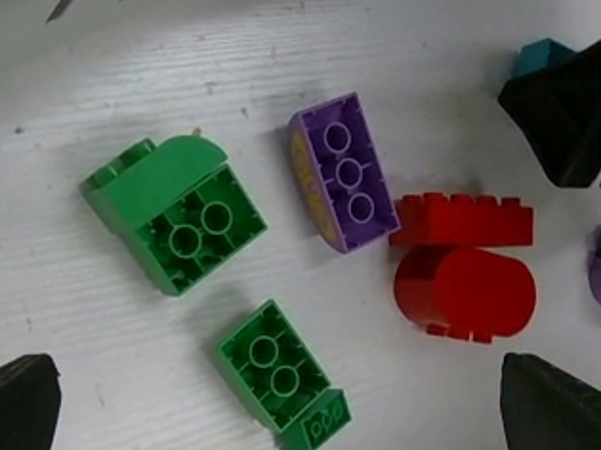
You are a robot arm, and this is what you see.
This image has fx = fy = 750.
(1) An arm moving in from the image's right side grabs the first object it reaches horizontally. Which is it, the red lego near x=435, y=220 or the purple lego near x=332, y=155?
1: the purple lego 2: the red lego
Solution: 2: the red lego
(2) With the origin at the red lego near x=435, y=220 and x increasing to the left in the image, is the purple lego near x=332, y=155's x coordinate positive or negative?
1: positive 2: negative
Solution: 1: positive
